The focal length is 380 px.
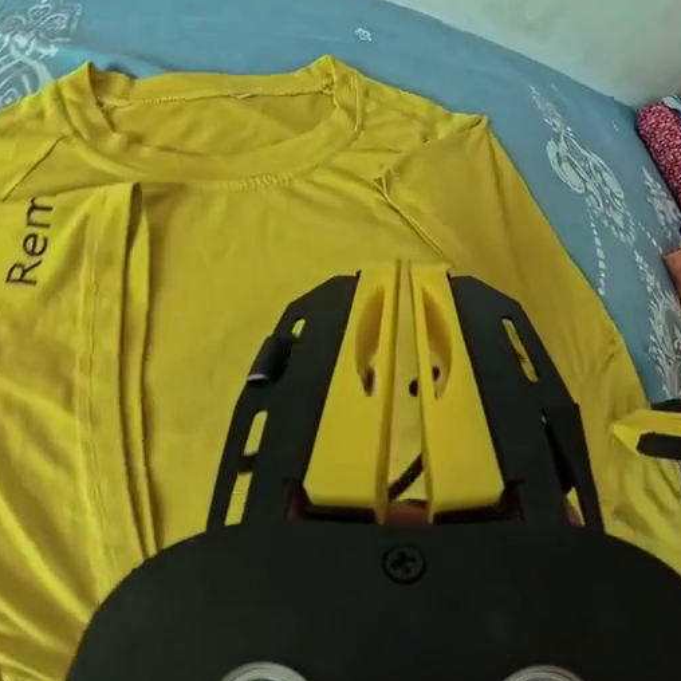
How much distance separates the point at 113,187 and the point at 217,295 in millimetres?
120

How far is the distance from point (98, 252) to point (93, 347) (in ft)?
0.216

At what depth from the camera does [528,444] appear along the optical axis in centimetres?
6.8

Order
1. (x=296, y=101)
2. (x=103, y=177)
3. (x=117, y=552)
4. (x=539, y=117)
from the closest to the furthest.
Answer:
(x=117, y=552), (x=103, y=177), (x=296, y=101), (x=539, y=117)

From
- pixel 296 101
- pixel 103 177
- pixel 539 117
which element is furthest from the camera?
pixel 539 117

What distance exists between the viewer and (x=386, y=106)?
402mm

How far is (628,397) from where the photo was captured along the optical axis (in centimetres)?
38.2

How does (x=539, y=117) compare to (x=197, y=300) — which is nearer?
(x=197, y=300)

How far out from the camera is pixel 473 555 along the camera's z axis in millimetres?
51

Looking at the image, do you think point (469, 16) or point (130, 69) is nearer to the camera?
point (130, 69)

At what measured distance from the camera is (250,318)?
27.1cm

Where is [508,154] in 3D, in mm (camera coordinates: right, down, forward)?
(256, -284, 491)

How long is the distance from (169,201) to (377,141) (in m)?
0.234

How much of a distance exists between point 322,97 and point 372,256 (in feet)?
0.685

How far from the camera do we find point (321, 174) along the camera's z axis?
33.9 centimetres

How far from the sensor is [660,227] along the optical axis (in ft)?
2.195

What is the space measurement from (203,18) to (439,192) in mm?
375

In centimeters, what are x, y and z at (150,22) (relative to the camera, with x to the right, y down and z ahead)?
(-24.7, -35.8, 31.6)

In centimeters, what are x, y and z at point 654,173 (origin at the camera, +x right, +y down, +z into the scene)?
(94.8, -48.1, 79.8)

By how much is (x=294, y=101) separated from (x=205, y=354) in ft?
0.939

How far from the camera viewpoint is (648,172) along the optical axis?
77.2 cm

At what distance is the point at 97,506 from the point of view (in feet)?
0.640

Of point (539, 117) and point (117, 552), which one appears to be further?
point (539, 117)
